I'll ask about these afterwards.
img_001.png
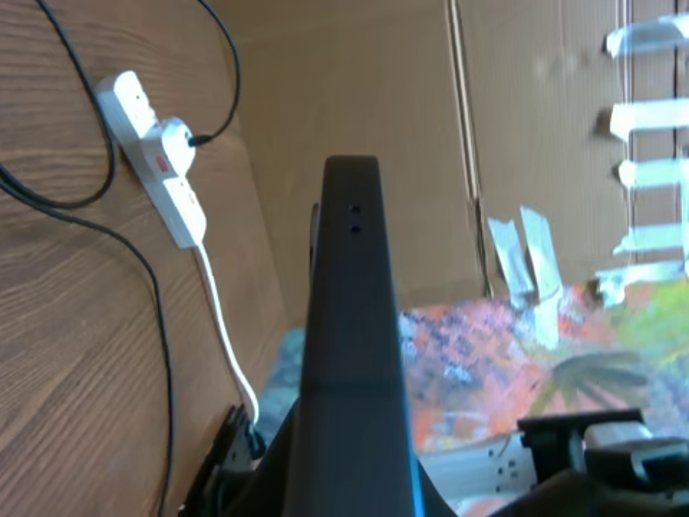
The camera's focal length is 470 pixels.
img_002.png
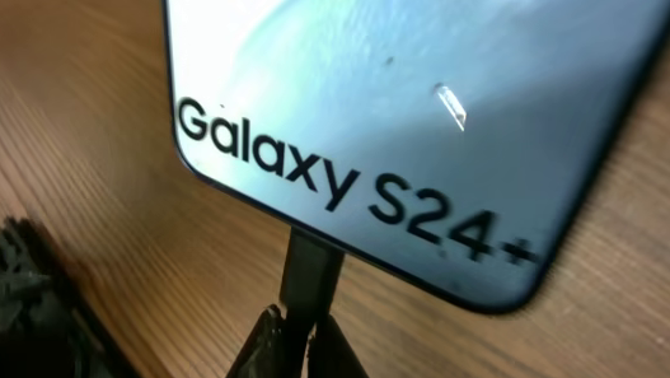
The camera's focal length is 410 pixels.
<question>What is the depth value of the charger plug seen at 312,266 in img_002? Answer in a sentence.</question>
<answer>Its depth is about 8.4 centimetres.</answer>
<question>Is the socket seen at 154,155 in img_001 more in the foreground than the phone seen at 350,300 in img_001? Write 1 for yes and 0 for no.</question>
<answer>0</answer>
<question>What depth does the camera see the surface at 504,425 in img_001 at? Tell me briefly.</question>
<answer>111.9 centimetres.</answer>
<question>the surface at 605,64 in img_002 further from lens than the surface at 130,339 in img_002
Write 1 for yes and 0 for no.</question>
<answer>0</answer>
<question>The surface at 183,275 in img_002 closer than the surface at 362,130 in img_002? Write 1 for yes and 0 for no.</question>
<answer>0</answer>
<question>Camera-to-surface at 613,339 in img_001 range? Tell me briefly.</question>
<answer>103.9 centimetres or so.</answer>
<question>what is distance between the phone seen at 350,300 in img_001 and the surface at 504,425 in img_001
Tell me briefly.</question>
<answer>Roughly 117.2 centimetres.</answer>
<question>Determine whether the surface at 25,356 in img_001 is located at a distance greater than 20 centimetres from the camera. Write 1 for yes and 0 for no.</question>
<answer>1</answer>
